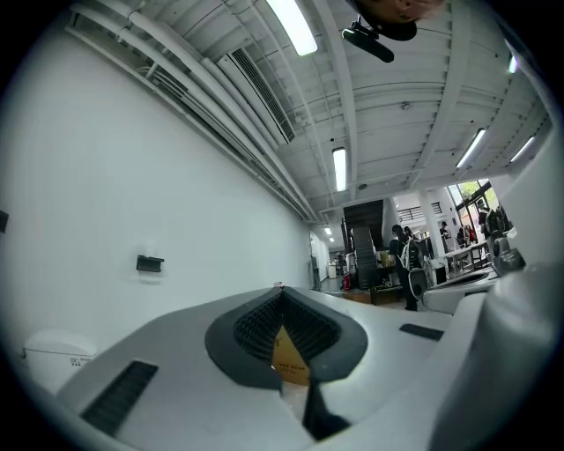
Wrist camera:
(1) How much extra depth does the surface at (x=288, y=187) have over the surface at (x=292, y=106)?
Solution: 1.23 m behind.
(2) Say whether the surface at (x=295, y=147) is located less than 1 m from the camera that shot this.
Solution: no
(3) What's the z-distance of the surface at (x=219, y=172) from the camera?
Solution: Approximately 1.49 m.
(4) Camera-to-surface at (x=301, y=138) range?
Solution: It's 1.89 m away.
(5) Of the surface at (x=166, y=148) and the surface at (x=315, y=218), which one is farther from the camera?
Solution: The surface at (x=315, y=218) is more distant.
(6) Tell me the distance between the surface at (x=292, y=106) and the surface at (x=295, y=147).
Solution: Close to 0.73 m.
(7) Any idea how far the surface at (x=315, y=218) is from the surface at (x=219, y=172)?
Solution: Somewhere around 3.50 m.
